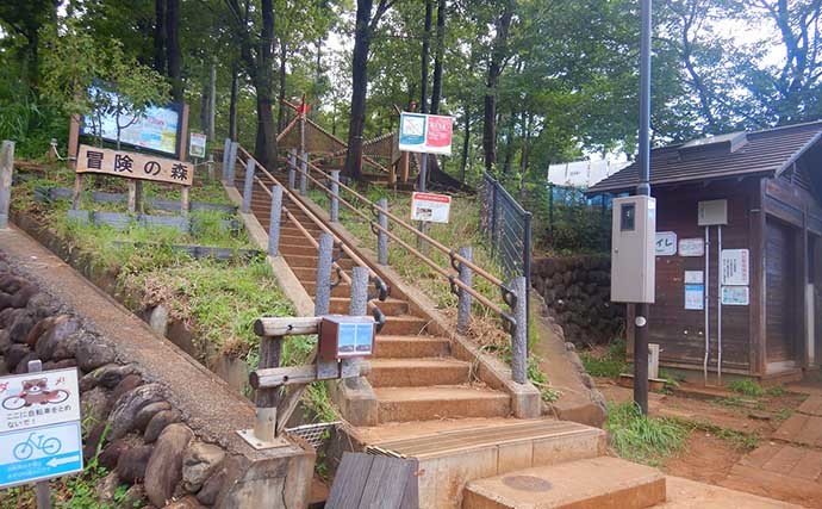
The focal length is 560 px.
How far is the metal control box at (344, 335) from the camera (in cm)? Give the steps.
Endpoints: (319, 337), (374, 337)
Physical span: about 30.1 cm
Span in pixels = 374 - 319 = 55 px
Distance = focal length * physical span / span in pixels = 560 * 30.1 / 55 = 306.5 cm
